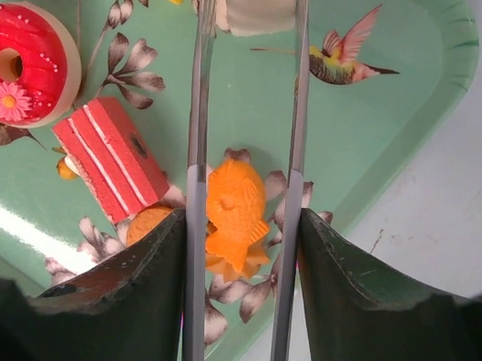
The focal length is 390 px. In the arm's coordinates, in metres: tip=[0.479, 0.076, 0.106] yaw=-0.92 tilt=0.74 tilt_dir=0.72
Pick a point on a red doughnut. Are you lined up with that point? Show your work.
Red doughnut: pixel (14, 54)
Where the gripper would land if it went straight down: (252, 180)
Offset right in the picture ≈ -0.134 m
Offset up in the picture ≈ 0.073 m
Picture right, in the arm's axes = (cos(yaw), sin(yaw)) = (cos(-0.92), sin(-0.92)) = (0.606, -0.796)
Picture up, in the arm's axes = (-sin(yaw), cos(yaw)) = (0.796, 0.606)
Move = offset right × picture right + offset up × picture up = -0.134 × (0.606, -0.796) + 0.073 × (0.796, 0.606) = (-0.023, 0.151) m
Goal = tip + move = (0.479, 0.076) + (-0.023, 0.151) = (0.456, 0.227) m
Distance to move = √((-0.023)² + 0.151²) = 0.153 m
Lined up (within 0.02 m)? 0.153 ≥ 0.02, so no
